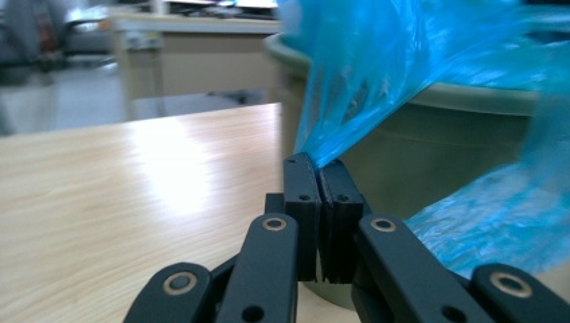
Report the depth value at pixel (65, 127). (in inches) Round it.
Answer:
77
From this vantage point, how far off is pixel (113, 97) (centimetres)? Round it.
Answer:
257
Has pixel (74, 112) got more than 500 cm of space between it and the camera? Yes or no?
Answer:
No
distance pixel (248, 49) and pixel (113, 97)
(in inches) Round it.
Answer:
59
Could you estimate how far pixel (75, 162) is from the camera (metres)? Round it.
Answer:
0.42
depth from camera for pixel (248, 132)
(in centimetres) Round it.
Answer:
55
